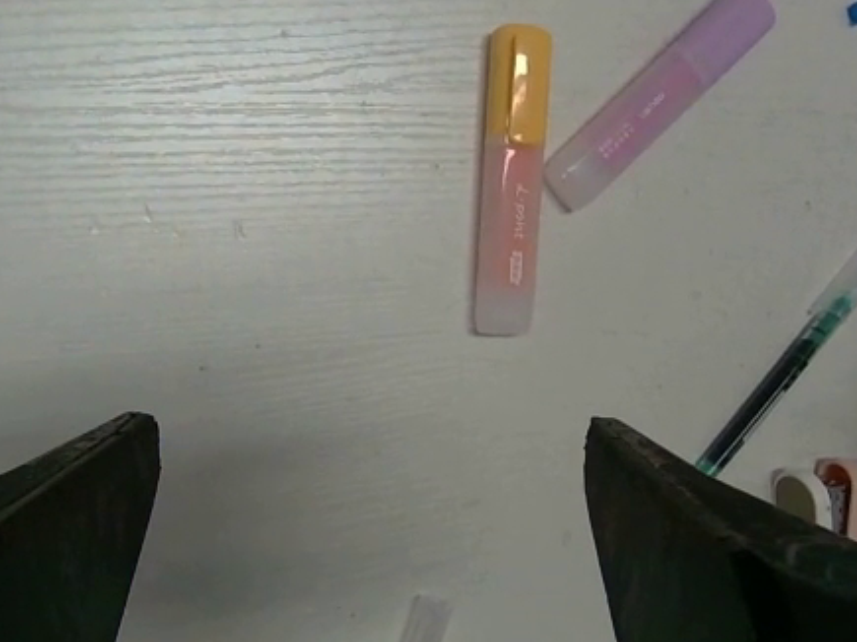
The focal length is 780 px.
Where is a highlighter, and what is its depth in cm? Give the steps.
Pixel: (513, 162)
Endpoints: (501, 336), (521, 27)
Size in the image = √((521 - 501)² + (336 - 27)²) = 310 px
Actual size ≈ 11.7 cm
Depth = focal length × actual size / size in the image = 780 × 11.7 / 310 = 29.4 cm
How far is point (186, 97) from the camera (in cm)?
26.9
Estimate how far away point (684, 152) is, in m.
0.33
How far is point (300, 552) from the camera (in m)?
0.30
